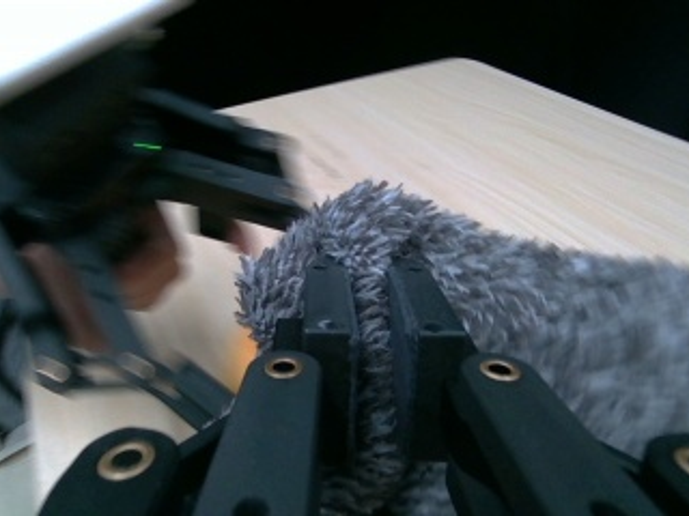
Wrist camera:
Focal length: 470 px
Estimate the camera's range to pixel (x=246, y=166). Report lengths in m.
Answer:
Around 0.173 m
Of pixel (x=304, y=134) and pixel (x=573, y=244), which is a longer way from the camera?
Answer:
Pixel (x=304, y=134)
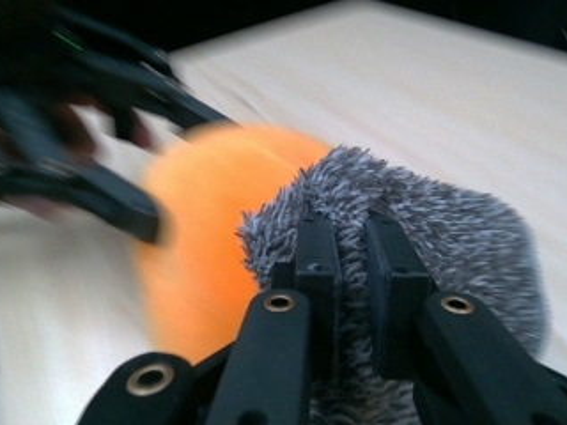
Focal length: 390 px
Estimate the camera's range to pixel (x=427, y=59). Report lengths in m.
Answer:
Around 0.517 m
Of pixel (x=557, y=200) and pixel (x=357, y=232), which is a longer way from the camera?
Answer:
Pixel (x=557, y=200)
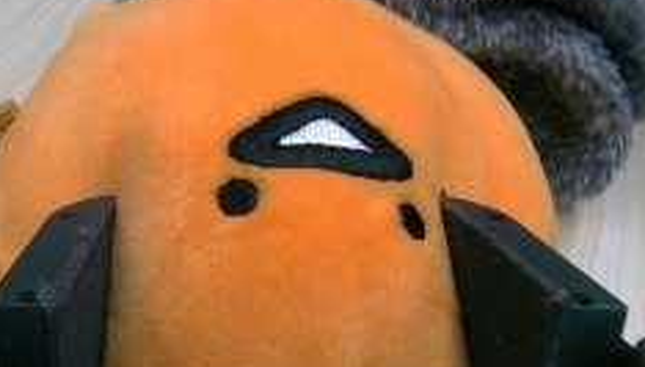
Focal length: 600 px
Estimate the camera's range to pixel (x=86, y=258). Report lengths in m.
Answer:
Around 0.070 m
Of pixel (x=483, y=183) and pixel (x=235, y=241), which is a longer way from the camera?
Answer:
Pixel (x=483, y=183)
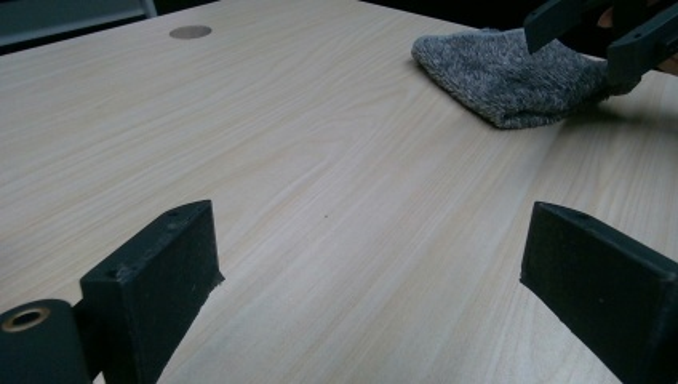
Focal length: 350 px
Estimate the camera's range to pixel (x=437, y=365). Report lengths in m.
Answer:
Around 0.145 m
Of pixel (x=502, y=151) and pixel (x=506, y=330), which is a longer way from the camera?
Answer:
Pixel (x=502, y=151)
